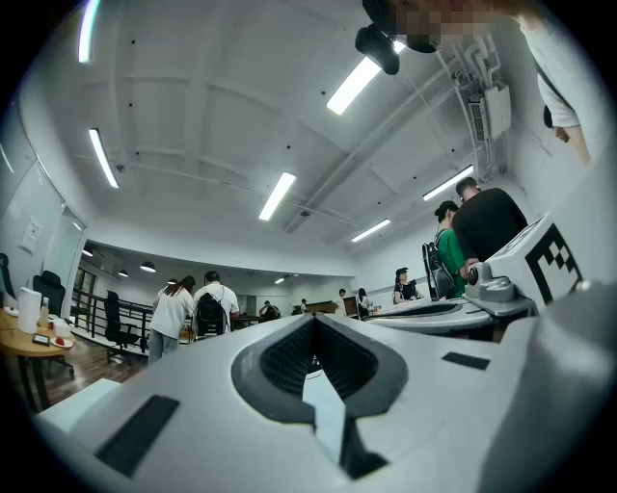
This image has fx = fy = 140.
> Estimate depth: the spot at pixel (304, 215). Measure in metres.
2.72 m
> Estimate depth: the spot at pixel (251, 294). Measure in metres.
5.30 m
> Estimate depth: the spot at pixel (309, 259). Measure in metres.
4.51 m
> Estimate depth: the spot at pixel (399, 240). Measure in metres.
4.44 m
